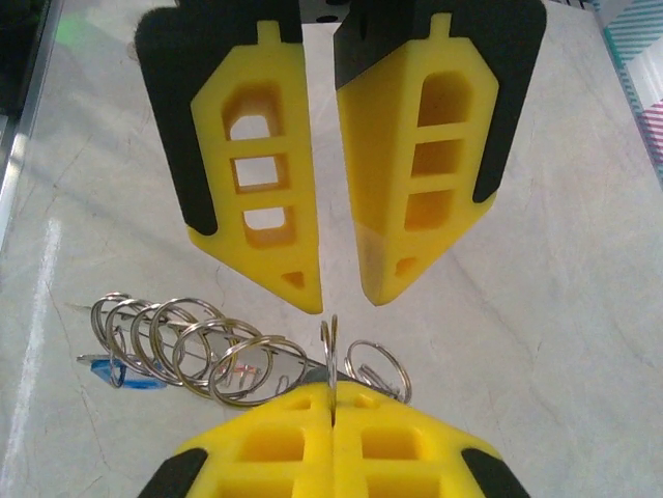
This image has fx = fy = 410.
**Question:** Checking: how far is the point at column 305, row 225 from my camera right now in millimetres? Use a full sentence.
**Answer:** The distance between the lens and the point at column 305, row 225 is 86 mm.

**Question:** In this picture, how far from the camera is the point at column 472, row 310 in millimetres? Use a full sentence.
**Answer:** From the lens, the point at column 472, row 310 is about 378 mm away.

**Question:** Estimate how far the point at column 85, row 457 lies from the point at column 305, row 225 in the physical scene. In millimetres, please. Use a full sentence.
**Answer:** The point at column 305, row 225 and the point at column 85, row 457 sit about 266 mm from each other.

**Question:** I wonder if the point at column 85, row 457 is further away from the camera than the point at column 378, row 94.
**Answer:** Yes.

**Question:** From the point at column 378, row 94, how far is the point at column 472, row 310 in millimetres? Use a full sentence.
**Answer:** The distance separating the point at column 378, row 94 and the point at column 472, row 310 is roughly 328 mm.

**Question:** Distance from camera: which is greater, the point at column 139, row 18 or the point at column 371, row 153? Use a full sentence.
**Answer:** Looking at the point at column 139, row 18 and the point at column 371, row 153, the one further back is the point at column 139, row 18.

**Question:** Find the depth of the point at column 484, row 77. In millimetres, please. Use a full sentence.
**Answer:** Along the camera's viewing axis, the point at column 484, row 77 is 76 mm out.

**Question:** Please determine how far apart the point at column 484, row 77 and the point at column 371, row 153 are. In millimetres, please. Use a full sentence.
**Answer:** A string stretched from the point at column 484, row 77 to the point at column 371, row 153 would measure 30 mm.

